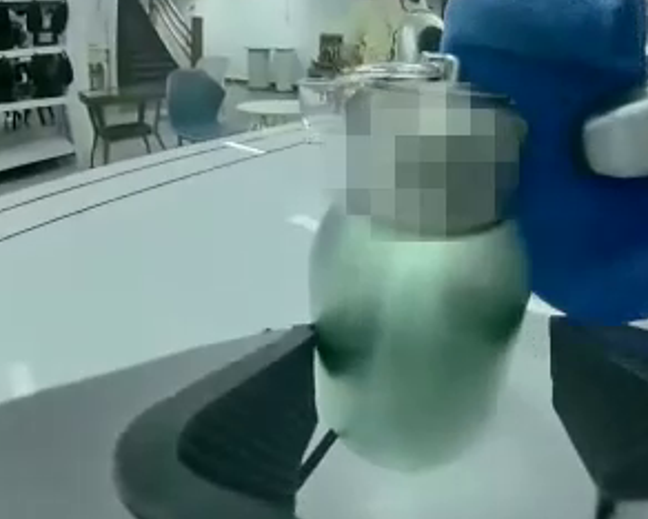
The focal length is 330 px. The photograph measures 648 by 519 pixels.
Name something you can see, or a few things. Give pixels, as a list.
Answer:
- cloth (573, 138)
- bottle (422, 327)

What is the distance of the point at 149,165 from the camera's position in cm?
43.5

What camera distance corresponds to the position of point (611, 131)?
6.5cm

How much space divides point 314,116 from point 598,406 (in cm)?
49.2

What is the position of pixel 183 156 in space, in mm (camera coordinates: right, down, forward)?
(-204, -134, 468)

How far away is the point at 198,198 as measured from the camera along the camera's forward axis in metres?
0.354

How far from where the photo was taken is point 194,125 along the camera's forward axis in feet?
7.240

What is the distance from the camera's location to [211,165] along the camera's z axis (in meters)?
0.439

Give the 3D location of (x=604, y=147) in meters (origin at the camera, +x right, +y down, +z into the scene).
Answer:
(0.078, -0.027, 0.068)

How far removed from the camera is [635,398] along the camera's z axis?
0.060 m

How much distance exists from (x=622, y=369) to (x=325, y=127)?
49.0 centimetres

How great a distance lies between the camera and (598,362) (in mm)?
68

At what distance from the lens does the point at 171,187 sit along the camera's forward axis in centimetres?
37.7
